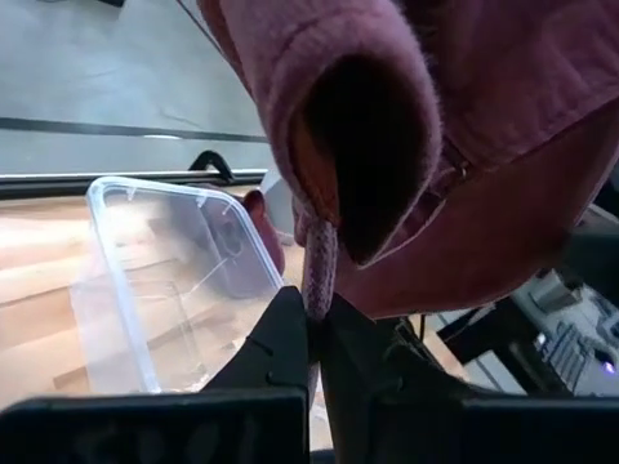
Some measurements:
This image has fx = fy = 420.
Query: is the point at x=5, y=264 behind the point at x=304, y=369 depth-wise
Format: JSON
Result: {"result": true}
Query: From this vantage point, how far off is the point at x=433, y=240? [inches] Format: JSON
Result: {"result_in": 6.6}
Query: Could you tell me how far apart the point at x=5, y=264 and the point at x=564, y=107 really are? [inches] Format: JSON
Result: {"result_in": 20.9}
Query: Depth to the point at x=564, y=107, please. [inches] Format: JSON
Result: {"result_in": 5.0}
